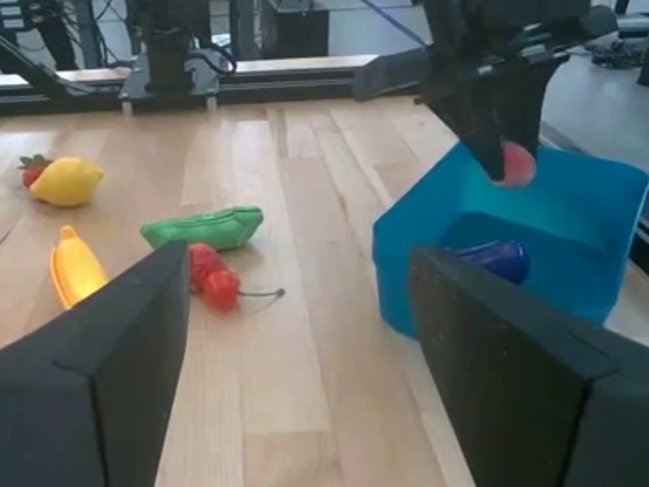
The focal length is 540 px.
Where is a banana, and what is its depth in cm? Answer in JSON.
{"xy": [76, 270], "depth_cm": 35.5}
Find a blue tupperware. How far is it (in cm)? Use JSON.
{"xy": [570, 216], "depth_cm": 41.1}
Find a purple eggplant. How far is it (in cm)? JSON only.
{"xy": [500, 257], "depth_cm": 35.2}
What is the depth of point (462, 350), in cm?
8.6
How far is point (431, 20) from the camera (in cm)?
37.2
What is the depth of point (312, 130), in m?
0.622
